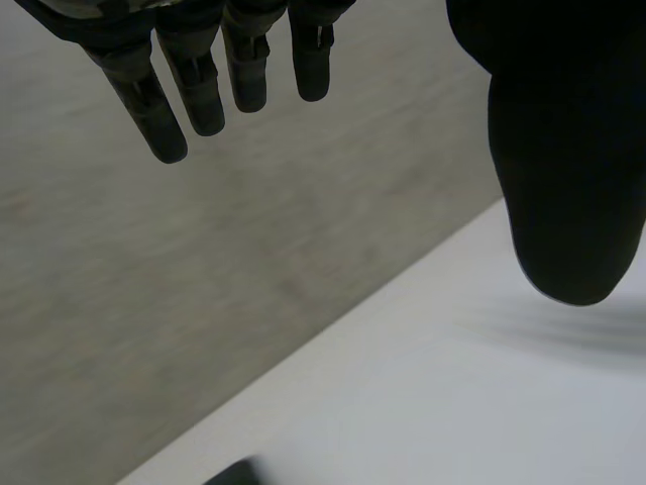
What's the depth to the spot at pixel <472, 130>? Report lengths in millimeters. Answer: Its depth is about 937 mm.
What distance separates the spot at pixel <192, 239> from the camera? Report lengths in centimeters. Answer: I'd say 62.6 cm.
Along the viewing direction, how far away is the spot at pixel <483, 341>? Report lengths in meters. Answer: I'd estimate 0.475 m.
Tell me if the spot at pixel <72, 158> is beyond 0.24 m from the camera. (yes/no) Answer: Yes
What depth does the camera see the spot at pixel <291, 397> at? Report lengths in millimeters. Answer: It's 560 mm away.
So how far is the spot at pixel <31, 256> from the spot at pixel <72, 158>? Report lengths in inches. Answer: Roughly 5.7 in in a straight line.
